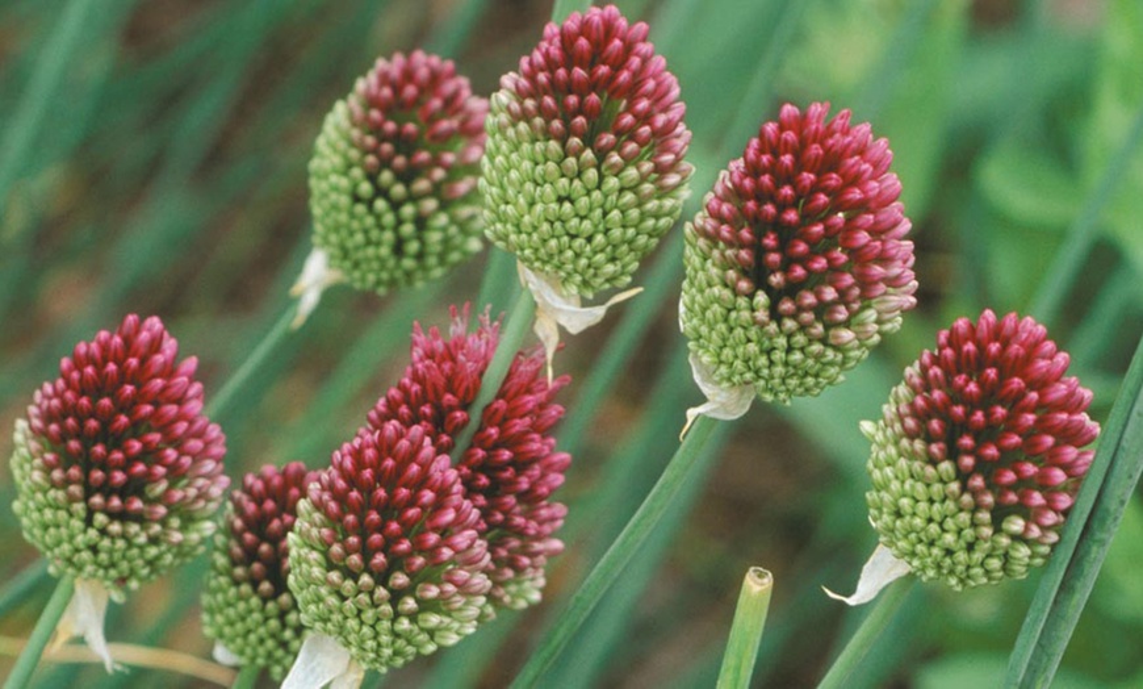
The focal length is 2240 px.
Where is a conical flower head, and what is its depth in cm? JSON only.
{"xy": [798, 257], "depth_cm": 22.1}
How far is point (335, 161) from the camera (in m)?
0.282
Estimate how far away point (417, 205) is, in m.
0.276
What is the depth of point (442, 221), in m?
0.274
